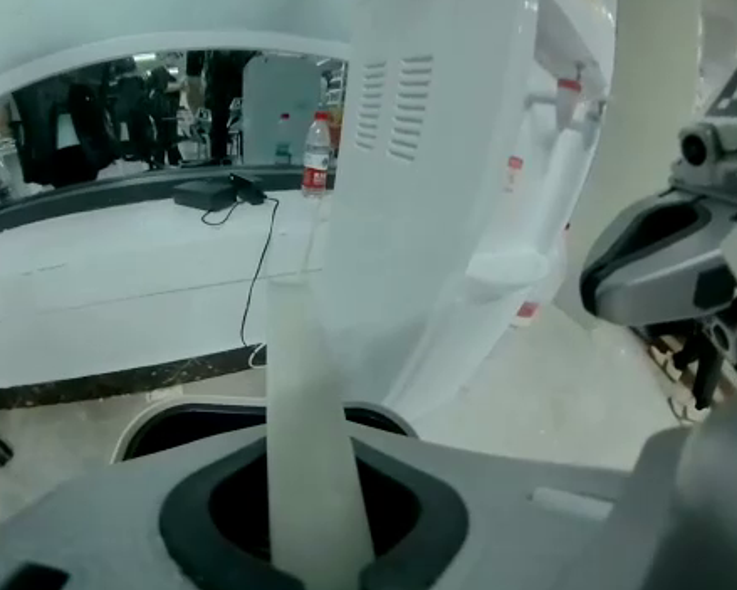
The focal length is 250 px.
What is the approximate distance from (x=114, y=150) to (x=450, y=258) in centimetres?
158.2

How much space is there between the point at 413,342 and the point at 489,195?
192 millimetres

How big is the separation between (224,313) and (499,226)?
50.2 cm

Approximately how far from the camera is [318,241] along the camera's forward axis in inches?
19.59

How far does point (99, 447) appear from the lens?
0.304 metres

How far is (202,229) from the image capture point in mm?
383

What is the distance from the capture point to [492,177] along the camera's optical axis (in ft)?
0.749

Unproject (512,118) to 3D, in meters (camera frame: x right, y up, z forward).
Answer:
(0.136, 0.154, 0.195)

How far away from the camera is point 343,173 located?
395mm

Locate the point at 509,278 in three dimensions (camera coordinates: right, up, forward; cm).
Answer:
(16.9, 2.0, 29.7)

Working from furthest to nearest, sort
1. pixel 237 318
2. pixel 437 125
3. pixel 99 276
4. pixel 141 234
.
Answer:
pixel 237 318 > pixel 141 234 > pixel 99 276 > pixel 437 125

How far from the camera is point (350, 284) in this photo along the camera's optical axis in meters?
0.442

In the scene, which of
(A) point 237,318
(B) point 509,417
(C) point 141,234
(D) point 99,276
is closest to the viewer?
(D) point 99,276

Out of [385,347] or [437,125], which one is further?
[385,347]

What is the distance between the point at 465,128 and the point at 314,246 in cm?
35.1

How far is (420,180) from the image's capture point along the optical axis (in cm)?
27.9

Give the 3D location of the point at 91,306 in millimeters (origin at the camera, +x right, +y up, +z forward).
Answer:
(-495, -21, 287)

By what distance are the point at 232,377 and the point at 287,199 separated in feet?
1.592

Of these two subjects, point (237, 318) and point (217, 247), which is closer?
point (217, 247)

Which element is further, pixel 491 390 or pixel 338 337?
pixel 491 390

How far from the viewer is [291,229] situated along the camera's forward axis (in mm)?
456

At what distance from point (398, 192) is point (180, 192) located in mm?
471

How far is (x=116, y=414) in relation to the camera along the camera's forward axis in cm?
37.6
